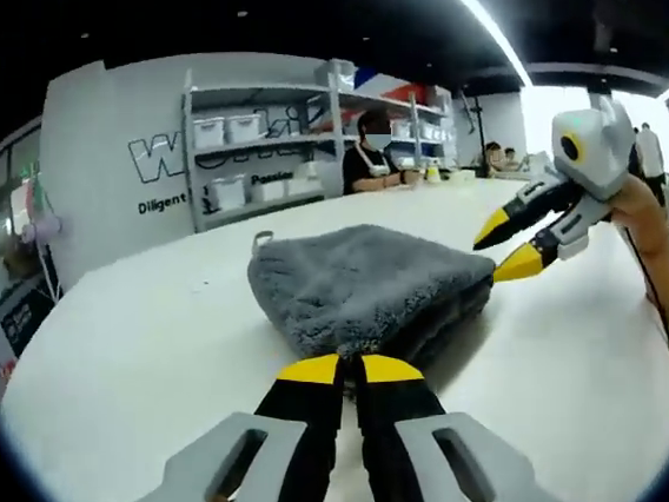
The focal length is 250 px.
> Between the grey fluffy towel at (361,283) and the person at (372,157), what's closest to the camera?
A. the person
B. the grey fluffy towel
B
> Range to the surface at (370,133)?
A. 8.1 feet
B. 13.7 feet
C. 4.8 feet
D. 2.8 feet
C
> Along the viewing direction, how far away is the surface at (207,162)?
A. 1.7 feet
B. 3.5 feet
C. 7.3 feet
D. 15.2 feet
C
